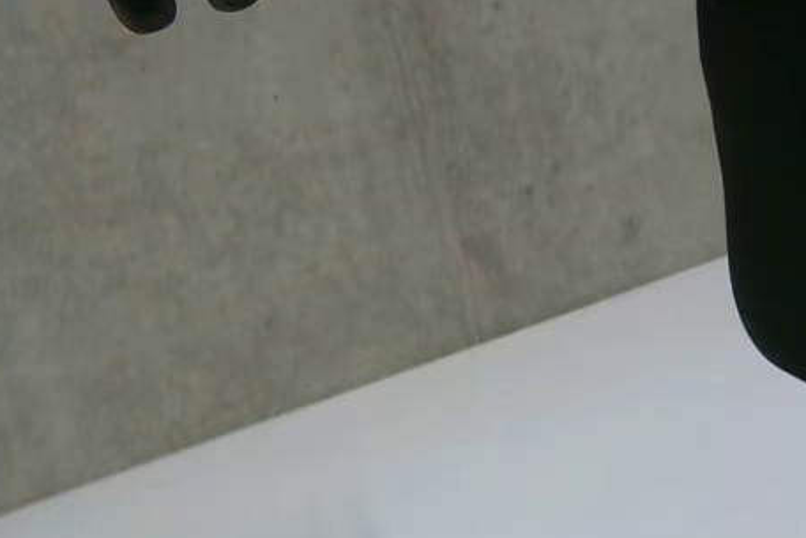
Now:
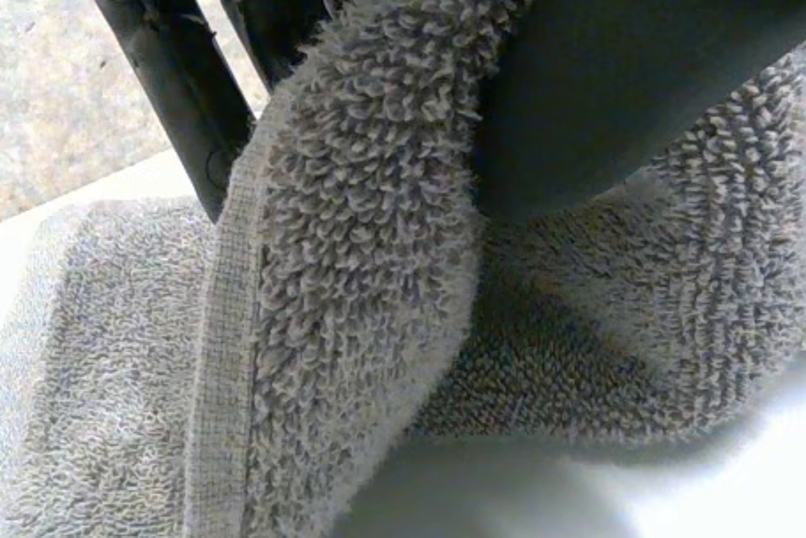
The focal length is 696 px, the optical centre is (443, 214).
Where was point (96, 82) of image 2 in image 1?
[259, 339]
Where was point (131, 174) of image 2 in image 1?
[277, 431]
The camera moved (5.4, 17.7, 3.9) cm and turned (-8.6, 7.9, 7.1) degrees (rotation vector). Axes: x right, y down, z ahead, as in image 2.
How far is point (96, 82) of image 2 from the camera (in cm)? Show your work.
Same point in image 1: (259, 339)
Lens distortion: small
With the camera's turn undone = (259, 339) rotated by (8.6, -7.9, -7.1) degrees = (168, 265)
Shift in y = 265 - 82 = 183 px
Pixels from centre = 265 - 214 = 51 px
Depth = (focal length * move down - pixels from centre * move ahead) / shift = (696 * 17.7 - 51 * 3.9) / 183 = (12319.2 - 198.9) / 183 = 12120.3 / 183 = 66.2 cm
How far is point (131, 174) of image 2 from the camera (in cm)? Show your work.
Same point in image 1: (277, 431)
Lens distortion: small
With the camera's turn undone = (277, 431) rotated by (8.6, -7.9, -7.1) degrees = (202, 352)
Shift in y = 352 - 174 = 178 px
Pixels from centre = 352 - 214 = 138 px
Depth = (focal length * move down - pixels from centre * move ahead) / shift = (696 * 17.7 - 138 * 3.9) / 178 = (12319.2 - 538.2) / 178 = 11781 / 178 = 66.2 cm
